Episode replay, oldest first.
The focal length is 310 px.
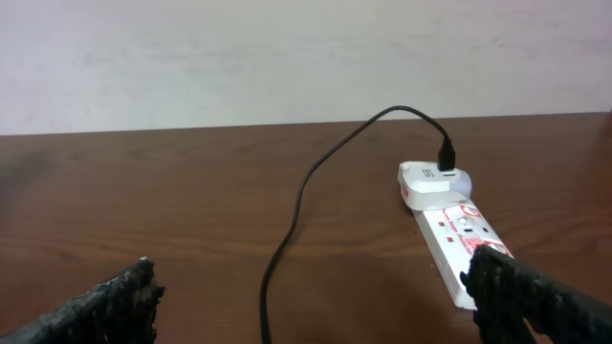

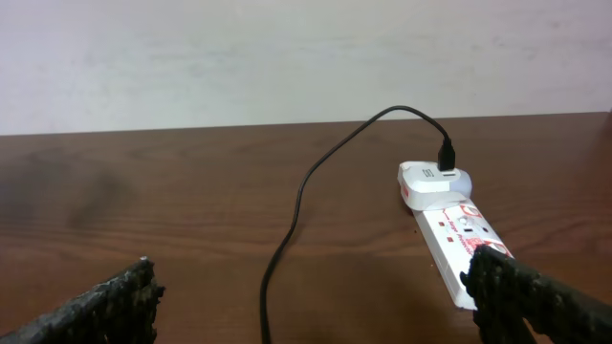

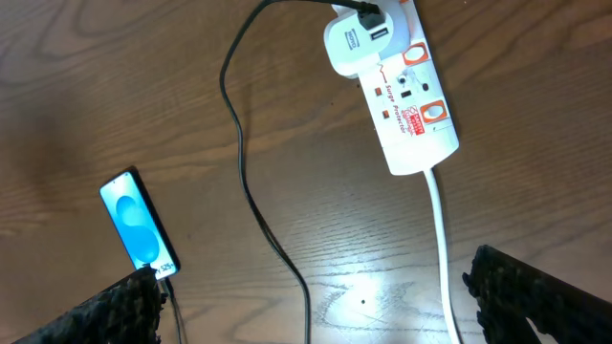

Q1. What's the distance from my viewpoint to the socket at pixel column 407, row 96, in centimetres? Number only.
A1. 27.9

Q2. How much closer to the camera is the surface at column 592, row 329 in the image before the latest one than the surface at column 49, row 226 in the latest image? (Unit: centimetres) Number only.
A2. 46.0

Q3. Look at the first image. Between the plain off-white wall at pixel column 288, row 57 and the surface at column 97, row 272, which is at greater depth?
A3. plain off-white wall at pixel column 288, row 57

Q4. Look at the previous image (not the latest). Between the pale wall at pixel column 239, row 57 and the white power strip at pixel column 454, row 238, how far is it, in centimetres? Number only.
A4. 46.1

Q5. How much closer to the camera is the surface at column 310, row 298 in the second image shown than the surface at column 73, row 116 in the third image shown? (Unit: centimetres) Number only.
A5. 17.5

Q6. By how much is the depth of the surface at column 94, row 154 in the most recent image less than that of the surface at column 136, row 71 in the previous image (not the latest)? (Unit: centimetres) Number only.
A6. 12.4

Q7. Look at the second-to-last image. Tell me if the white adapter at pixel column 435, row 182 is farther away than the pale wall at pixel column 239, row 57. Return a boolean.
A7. false

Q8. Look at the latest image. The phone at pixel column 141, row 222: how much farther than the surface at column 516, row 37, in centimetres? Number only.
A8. 16.6

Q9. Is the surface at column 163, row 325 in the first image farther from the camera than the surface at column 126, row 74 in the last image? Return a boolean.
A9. false

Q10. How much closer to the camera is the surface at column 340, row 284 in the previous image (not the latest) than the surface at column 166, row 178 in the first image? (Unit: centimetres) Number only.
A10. 18.0

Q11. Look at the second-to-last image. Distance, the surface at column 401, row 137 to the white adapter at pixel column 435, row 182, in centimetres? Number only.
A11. 23.7

